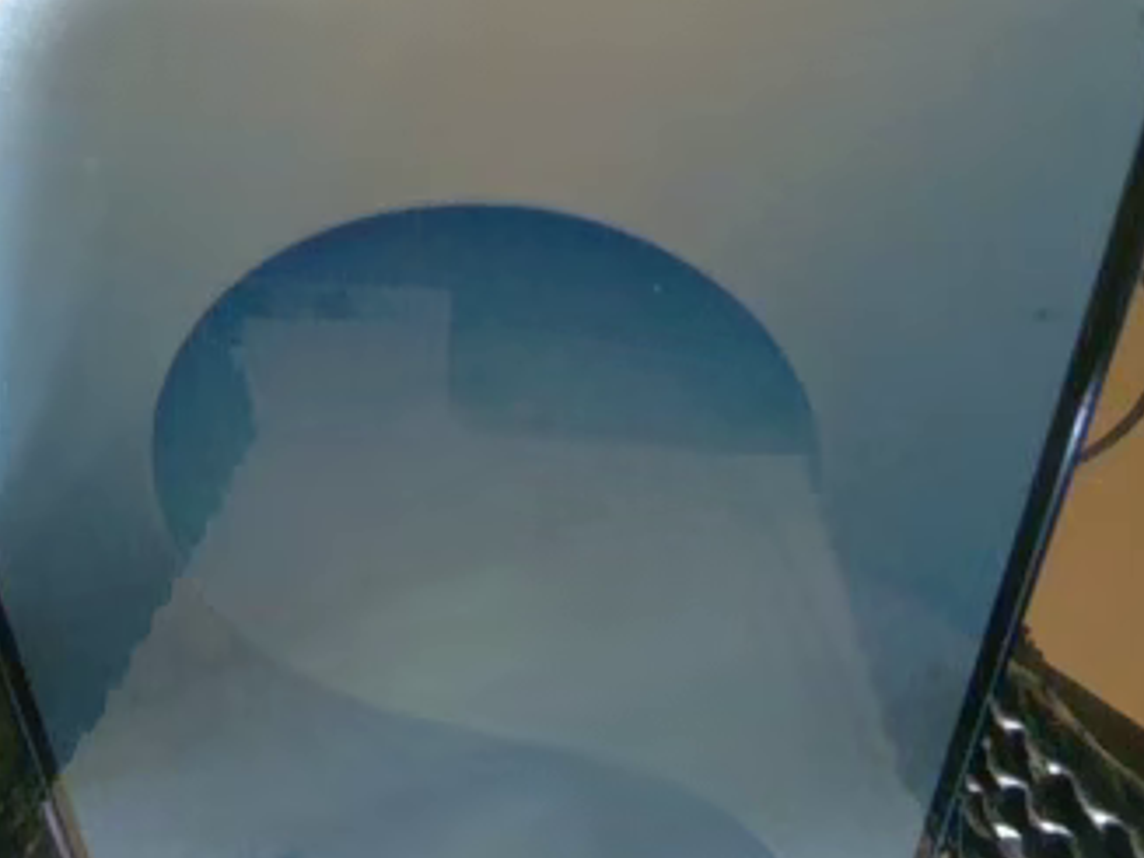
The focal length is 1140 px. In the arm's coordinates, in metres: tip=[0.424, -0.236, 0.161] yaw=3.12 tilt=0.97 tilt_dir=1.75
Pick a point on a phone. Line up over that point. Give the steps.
Phone: at (495, 68)
Where the gripper would land: (506, 689)
Offset right in the picture ≈ 0.010 m
Offset up in the picture ≈ 0.038 m
Picture right, in the arm's axes = (cos(yaw), sin(yaw)) = (cos(3.12), sin(3.12)) = (-1.000, 0.022)
Picture up, in the arm's axes = (-sin(yaw), cos(yaw)) = (-0.022, -1.000)
Move = offset right × picture right + offset up × picture up = 0.010 × (-1.000, 0.022) + 0.038 × (-0.022, -1.000) = (-0.011, -0.038) m
Target = tip + move = (0.424, -0.236) + (-0.011, -0.038) = (0.413, -0.274) m
Length of the move = √((-0.011)² + (-0.038)²) = 0.040 m
Already lined up (within 0.02 m)? 0.040 ≥ 0.02, so no
